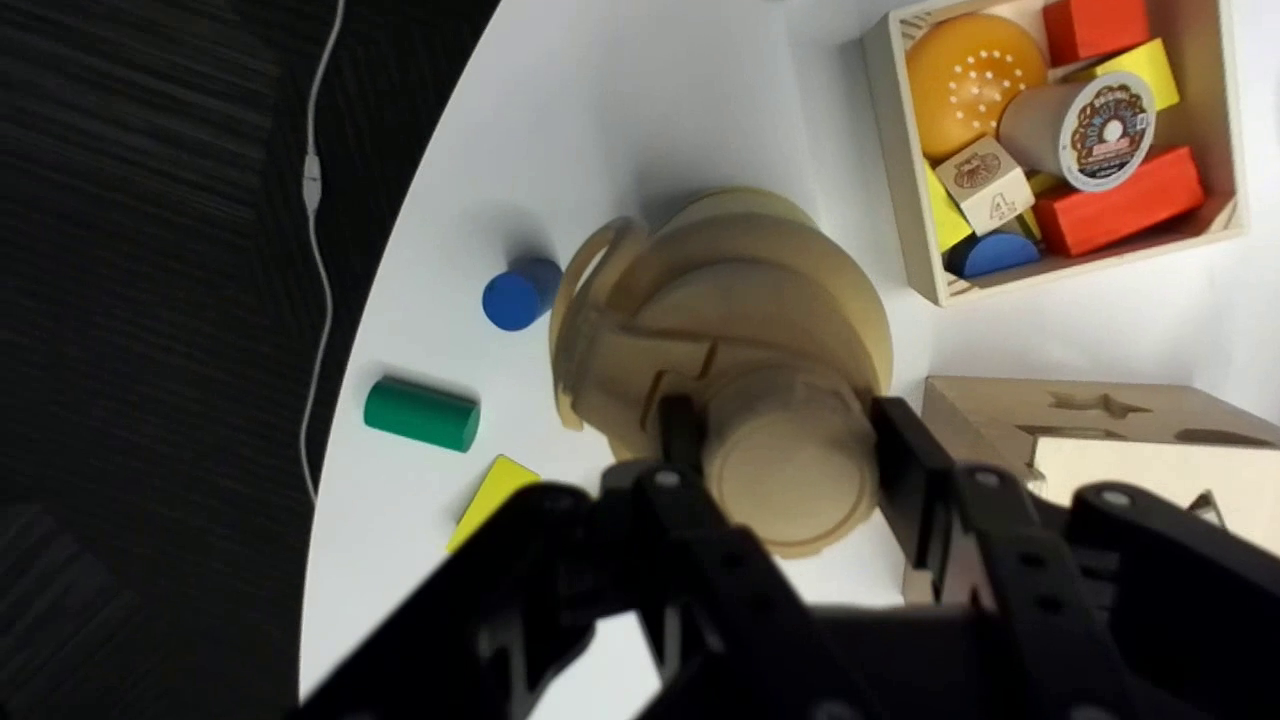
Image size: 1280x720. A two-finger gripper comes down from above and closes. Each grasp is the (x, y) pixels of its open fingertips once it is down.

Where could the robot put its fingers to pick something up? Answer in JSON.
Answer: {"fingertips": [[403, 356], [461, 462]]}

